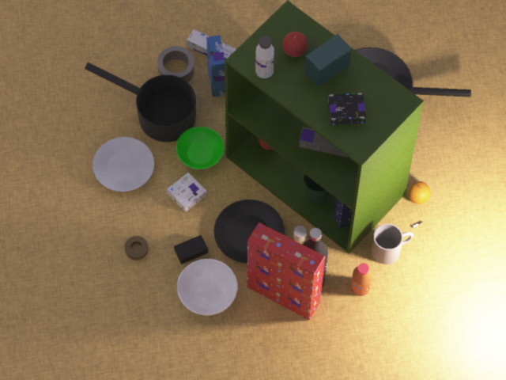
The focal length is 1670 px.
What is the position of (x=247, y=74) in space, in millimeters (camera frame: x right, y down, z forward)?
(-15, -294, 4270)

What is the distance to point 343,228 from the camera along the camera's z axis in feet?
15.266

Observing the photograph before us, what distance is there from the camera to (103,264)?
460.7 cm

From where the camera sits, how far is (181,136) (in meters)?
4.749

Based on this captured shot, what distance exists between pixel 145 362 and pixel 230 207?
50.8cm

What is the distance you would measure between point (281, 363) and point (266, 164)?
23.56 inches

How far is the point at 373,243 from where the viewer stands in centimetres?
456.6

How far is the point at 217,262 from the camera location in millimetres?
4561

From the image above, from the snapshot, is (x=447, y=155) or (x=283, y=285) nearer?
(x=283, y=285)

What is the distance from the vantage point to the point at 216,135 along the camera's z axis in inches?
187.32

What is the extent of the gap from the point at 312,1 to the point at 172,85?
0.519 metres

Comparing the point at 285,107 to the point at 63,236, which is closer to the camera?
the point at 285,107

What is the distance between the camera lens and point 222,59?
469.9 cm

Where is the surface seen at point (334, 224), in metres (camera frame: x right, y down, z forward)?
(0.228, 0.096, 4.658)

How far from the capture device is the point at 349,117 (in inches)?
164.76

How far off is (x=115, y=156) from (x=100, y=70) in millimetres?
246

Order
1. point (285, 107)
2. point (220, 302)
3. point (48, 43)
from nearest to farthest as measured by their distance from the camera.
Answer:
point (285, 107), point (220, 302), point (48, 43)
